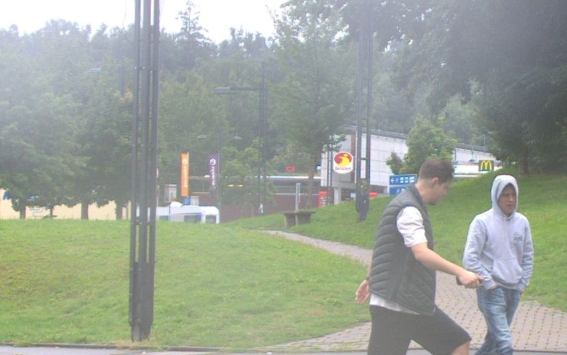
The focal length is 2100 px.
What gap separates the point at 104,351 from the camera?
73.5 feet

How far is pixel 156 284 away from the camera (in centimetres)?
2320

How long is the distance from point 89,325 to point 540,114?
1067 inches

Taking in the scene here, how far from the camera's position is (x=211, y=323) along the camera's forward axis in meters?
24.3

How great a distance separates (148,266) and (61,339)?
441cm

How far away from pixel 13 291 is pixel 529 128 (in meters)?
27.7

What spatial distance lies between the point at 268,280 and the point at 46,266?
3.74 m

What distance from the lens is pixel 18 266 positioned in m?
28.8

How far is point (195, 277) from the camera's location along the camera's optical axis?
1060 inches

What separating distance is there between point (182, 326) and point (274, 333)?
1.56m

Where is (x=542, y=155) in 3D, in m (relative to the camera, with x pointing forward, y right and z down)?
(53.65, 6.62, -0.56)

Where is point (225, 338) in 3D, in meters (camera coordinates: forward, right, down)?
(23.15, -0.64, 1.75)

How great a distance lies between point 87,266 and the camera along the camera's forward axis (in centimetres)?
2825

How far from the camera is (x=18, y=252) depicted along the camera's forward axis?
29624mm

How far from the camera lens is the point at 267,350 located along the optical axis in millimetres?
21942

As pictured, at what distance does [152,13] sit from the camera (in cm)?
2316

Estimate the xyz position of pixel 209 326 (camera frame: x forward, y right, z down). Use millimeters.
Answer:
(24218, -855, 1700)
